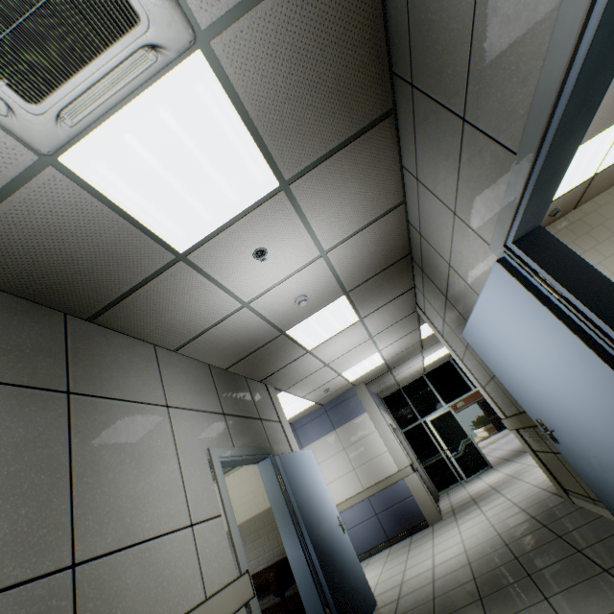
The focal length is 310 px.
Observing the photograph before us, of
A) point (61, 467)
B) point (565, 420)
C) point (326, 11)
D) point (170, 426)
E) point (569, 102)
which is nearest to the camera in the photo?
point (569, 102)

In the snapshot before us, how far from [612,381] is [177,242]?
9.47 feet

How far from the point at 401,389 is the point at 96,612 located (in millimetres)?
10347

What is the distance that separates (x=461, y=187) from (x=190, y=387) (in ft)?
10.4

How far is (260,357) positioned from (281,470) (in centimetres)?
151

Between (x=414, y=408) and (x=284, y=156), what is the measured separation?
33.5ft

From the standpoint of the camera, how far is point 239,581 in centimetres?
241

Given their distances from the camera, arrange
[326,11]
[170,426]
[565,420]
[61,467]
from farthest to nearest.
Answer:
[170,426], [565,420], [61,467], [326,11]

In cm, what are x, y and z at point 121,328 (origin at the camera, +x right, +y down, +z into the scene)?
(-170, 20, 281)

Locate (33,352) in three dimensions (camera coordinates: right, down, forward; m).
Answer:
(-1.82, 0.30, 2.04)

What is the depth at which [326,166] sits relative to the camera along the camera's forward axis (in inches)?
94.7

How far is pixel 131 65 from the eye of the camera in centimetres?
144

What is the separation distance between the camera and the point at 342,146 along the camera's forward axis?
7.68 ft

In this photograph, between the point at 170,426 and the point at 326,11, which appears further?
the point at 170,426

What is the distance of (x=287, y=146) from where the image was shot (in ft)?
7.01

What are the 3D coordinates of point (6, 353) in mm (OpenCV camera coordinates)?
(-1846, 286, 1884)

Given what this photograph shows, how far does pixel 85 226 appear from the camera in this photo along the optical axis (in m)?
1.98

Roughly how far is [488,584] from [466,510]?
354cm

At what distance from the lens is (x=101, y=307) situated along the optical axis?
253 cm

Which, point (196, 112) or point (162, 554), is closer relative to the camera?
point (196, 112)

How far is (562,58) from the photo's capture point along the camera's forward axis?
105 cm

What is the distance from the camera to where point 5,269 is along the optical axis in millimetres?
1965

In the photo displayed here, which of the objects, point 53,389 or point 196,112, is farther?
point 53,389
